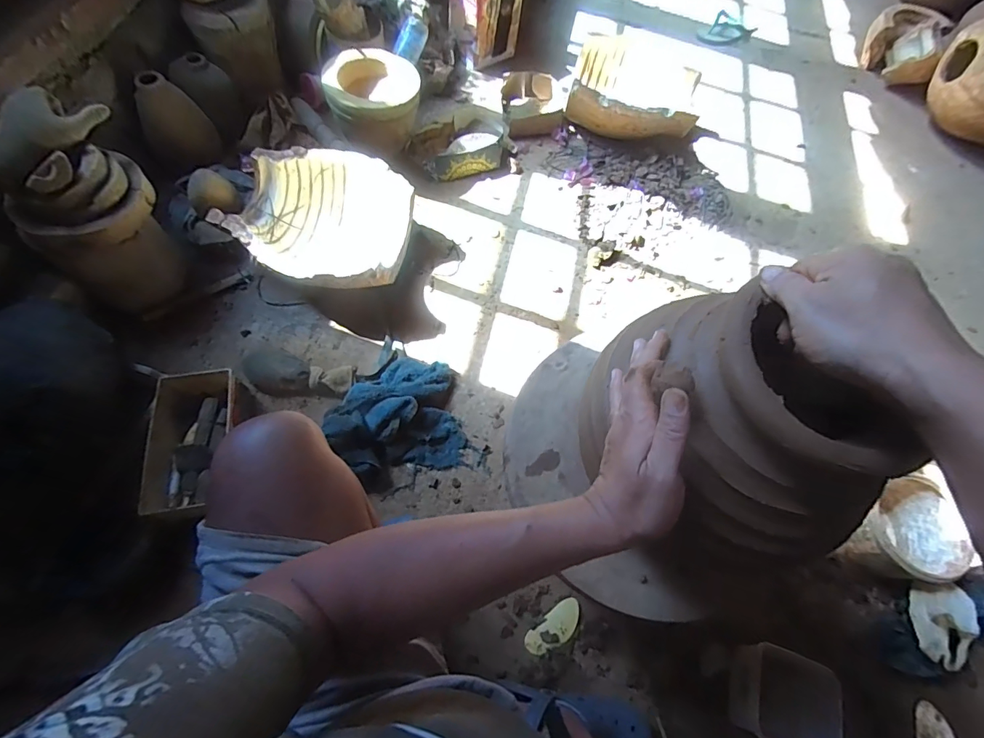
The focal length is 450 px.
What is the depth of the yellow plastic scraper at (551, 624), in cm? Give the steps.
Edges: (529, 653), (579, 604)
Actual size ≈ 12.0 cm
Size in pixels = √((579 - 529)² + (653 - 604)²) = 70 px
Depth = focal length × actual size / size in pixels = 450 × 12.0 / 70 = 77.1 cm
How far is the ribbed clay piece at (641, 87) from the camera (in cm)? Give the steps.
Edges: (571, 85), (698, 85)
Actual size ≈ 35.2 cm
Size in pixels = 698 - 571 = 127 px
Depth = focal length × actual size / size in pixels = 450 × 35.2 / 127 = 124.7 cm
